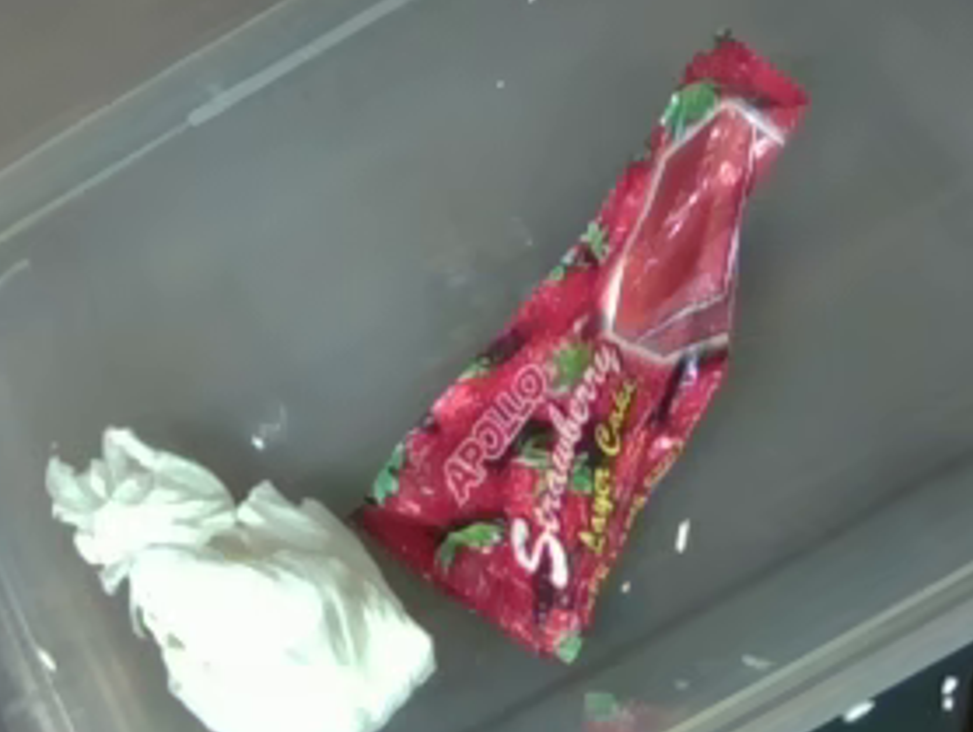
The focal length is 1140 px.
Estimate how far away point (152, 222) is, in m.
0.283
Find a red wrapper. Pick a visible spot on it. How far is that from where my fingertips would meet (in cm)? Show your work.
Where the fingertips would meet: pixel (407, 700), depth ≈ 9.5 cm
Red wrapper: pixel (533, 460), depth ≈ 24.2 cm
Forward = object depth - fingertip depth = 24.2 - 9.5 = 14.7 cm
Right of the fingertips ≈ 2.7 cm
Down from the fingertips ≈ 0.3 cm
Distance = √(forward² + right² + down²) = √(14.7² + 2.7² + 0.3²) = 14.9 cm
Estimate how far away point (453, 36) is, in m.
0.282
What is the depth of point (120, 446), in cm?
24.8
